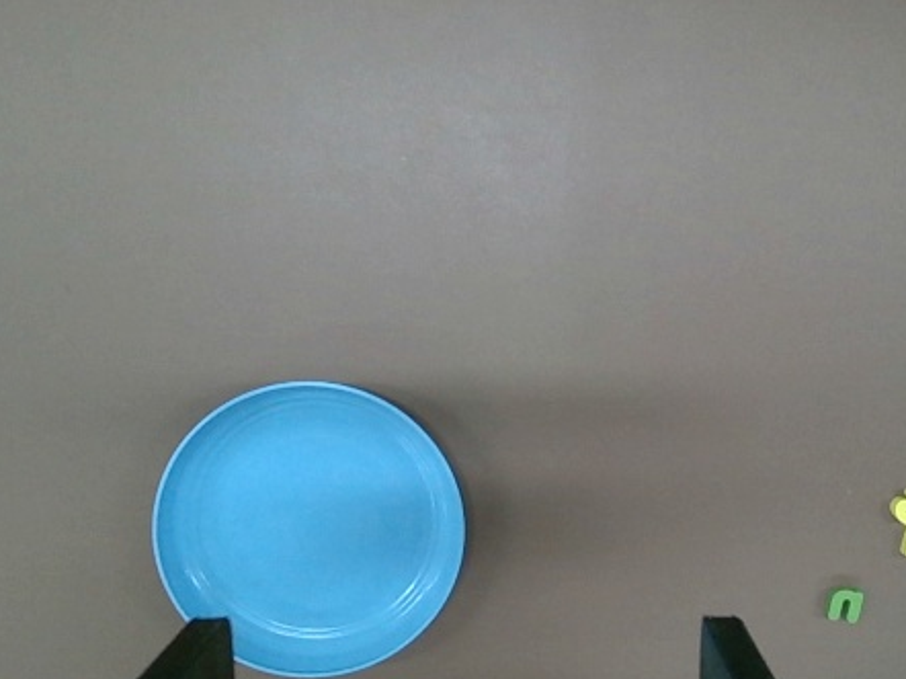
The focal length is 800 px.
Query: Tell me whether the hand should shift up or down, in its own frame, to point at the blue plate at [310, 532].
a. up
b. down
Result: b
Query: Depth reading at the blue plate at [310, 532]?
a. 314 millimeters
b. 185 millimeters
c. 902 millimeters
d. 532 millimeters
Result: d
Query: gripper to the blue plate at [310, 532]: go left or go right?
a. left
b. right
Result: a
